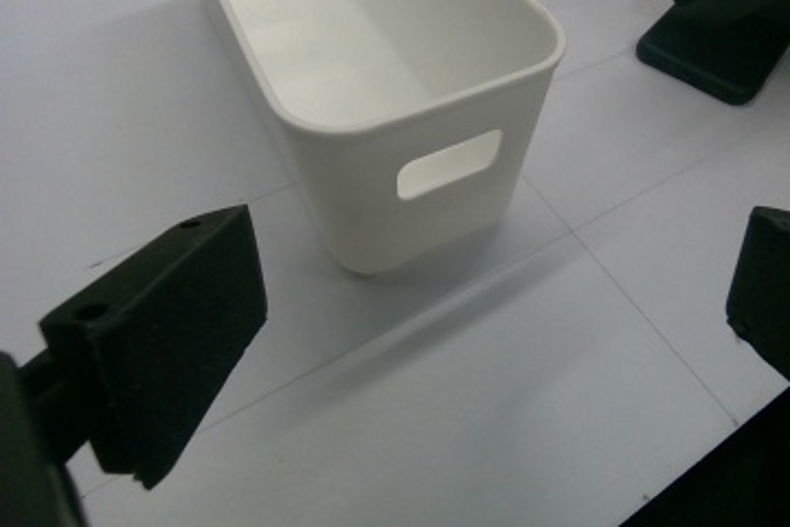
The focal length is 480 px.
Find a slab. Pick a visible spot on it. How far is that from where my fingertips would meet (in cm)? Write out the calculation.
Where the fingertips would meet: pixel (486, 243), depth ≈ 10.8 cm
Slab: pixel (727, 45), depth ≈ 30.0 cm
Forward = object depth − fingertip depth = 30.0 − 10.8 = 19.2 cm
Right of the fingertips ≈ 16.2 cm
Down from the fingertips ≈ -13.4 cm
Total distance = √(forward² + right² + down²) = √(19.2² + 16.2² + (-13.4)²) = 28.5 cm
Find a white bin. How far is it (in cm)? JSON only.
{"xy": [404, 121], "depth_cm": 13.4}
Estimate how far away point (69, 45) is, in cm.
27.7
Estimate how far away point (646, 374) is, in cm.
19.7
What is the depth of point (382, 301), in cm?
20.6
